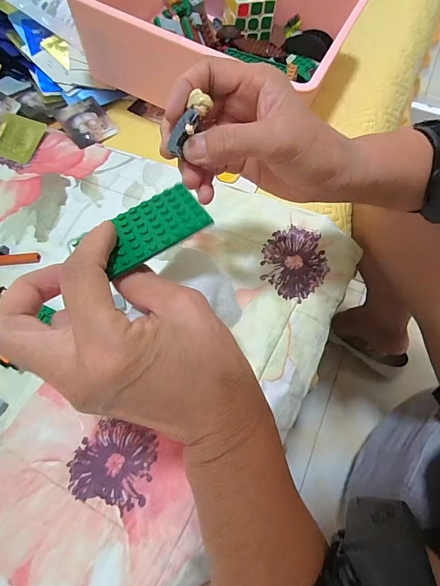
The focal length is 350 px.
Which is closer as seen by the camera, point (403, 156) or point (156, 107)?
point (403, 156)

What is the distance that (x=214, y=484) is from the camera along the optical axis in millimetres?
175

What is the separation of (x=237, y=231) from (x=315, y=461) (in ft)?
1.651

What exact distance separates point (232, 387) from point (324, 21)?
1.729 ft

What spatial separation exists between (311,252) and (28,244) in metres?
0.308

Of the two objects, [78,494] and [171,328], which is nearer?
[171,328]

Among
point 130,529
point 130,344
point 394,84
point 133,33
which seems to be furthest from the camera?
point 394,84

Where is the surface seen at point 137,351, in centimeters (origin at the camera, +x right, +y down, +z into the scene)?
(-3.5, 2.5, 15.3)

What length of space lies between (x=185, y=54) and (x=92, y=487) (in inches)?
16.01

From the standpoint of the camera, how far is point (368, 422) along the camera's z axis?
2.383ft

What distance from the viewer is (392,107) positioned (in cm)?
49.3

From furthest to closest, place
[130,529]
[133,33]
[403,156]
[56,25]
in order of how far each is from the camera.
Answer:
[56,25]
[133,33]
[130,529]
[403,156]

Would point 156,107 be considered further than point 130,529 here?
Yes

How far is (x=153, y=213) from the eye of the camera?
20.7 cm

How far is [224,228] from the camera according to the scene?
384mm

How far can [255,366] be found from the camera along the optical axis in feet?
1.067

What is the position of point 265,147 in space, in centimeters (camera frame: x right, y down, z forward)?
(2.7, -8.8, 20.8)

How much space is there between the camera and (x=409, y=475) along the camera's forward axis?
0.466 m

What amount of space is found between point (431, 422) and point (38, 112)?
2.211 ft

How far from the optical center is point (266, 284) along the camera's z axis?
0.351m

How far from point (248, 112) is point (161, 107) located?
10.13 inches

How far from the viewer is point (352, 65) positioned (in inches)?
19.15

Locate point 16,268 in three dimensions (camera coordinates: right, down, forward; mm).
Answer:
(-217, -27, 379)
